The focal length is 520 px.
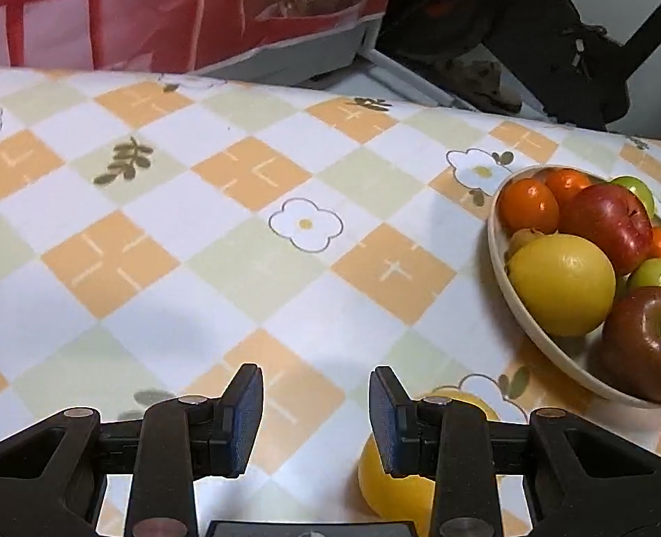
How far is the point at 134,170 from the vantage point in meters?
0.308

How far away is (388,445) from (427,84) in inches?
50.80

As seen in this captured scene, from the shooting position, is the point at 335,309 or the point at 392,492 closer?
the point at 392,492

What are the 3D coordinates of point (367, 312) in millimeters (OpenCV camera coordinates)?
(20, 23, 278)

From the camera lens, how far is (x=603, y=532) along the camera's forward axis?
57mm

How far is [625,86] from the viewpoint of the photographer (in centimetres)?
106.1

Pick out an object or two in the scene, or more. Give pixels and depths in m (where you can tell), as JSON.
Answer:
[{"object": "loose lemon", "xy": [390, 485]}, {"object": "exercise bike", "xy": [567, 13], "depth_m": 0.897}, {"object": "tablecloth", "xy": [114, 236], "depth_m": 0.272}, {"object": "plate", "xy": [533, 334], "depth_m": 0.265}]

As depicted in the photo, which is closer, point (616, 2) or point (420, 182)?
point (420, 182)

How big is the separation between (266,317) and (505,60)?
1.238m

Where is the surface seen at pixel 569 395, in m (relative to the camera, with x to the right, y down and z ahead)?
(0.136, 0.073, 0.269)

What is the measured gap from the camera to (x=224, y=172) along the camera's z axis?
322 millimetres

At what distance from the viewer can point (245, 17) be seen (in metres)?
0.888

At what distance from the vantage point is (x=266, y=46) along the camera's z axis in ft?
3.270

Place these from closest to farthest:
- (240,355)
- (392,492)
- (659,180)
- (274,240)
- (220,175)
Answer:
1. (392,492)
2. (240,355)
3. (274,240)
4. (220,175)
5. (659,180)

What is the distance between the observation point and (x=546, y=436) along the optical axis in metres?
0.089

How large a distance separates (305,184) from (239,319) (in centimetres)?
11.0

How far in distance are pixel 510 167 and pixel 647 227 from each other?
0.133 m

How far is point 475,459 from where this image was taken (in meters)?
0.082
